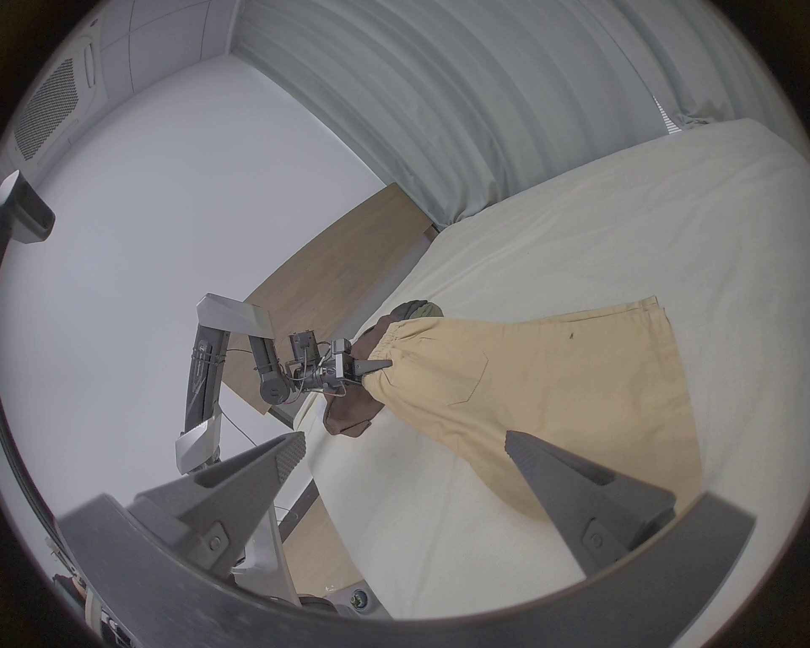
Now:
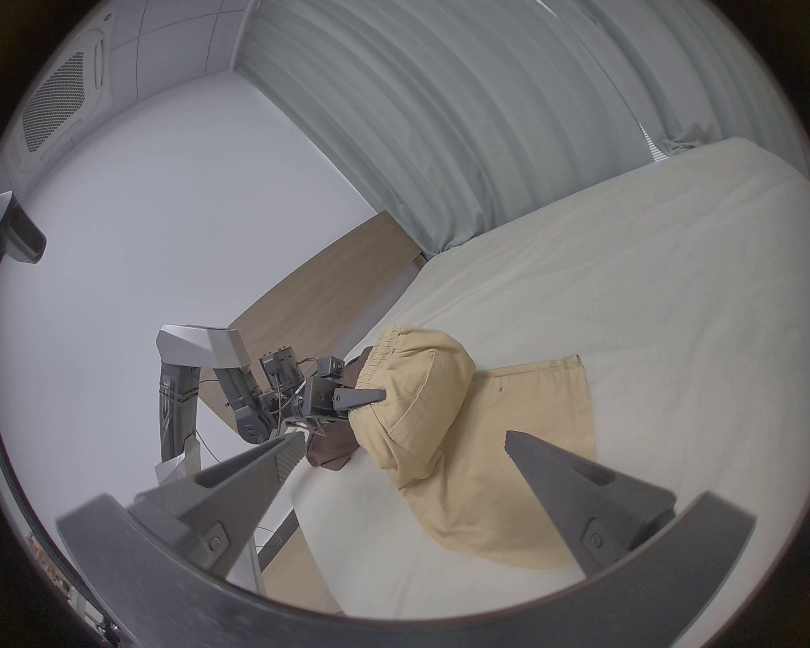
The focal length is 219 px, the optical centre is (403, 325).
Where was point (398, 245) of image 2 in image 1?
[409, 217]
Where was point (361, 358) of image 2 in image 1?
[377, 327]
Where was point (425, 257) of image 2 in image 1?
[437, 229]
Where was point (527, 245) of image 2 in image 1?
[542, 213]
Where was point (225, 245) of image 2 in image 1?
[233, 224]
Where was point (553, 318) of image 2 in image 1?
[572, 280]
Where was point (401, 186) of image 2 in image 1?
[410, 157]
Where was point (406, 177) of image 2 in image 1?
[415, 147]
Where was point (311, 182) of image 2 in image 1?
[317, 157]
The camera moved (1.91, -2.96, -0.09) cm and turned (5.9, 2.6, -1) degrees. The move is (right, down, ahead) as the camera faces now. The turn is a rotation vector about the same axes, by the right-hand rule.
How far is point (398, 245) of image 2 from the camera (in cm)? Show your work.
In image 1: (409, 217)
Lens distortion: small
Corrected for the turn = (409, 217) rotated by (-5.9, -2.6, 1) degrees = (401, 244)
Disparity in x = 401 - 398 = 3 px, too small to triangulate
Depth ≈ 140.7 cm
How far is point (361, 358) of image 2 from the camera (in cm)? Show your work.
In image 1: (377, 327)
Lens distortion: small
Corrected for the turn = (377, 327) rotated by (-5.9, -2.6, 1) degrees = (366, 349)
Disparity in y = 349 - 358 = -9 px, too small to triangulate
Depth ≈ 68.8 cm
